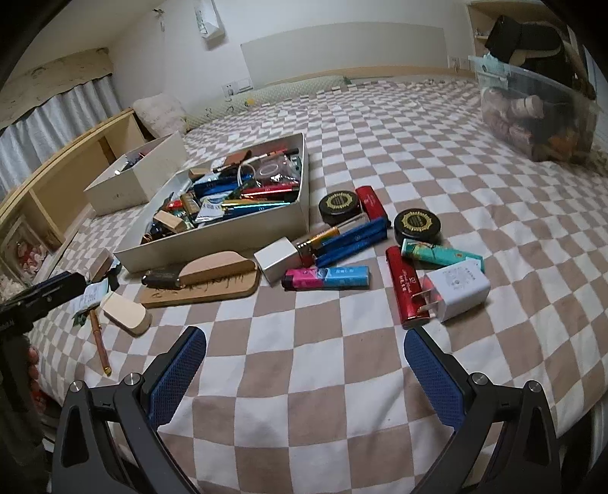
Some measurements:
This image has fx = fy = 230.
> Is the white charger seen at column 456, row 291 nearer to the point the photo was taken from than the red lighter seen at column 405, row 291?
Yep.
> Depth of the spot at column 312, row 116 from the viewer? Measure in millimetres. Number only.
636
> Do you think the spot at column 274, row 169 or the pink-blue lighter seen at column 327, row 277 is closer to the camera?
pink-blue lighter seen at column 327, row 277
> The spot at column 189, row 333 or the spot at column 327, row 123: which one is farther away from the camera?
spot at column 327, row 123
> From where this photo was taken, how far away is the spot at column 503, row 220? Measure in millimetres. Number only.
199
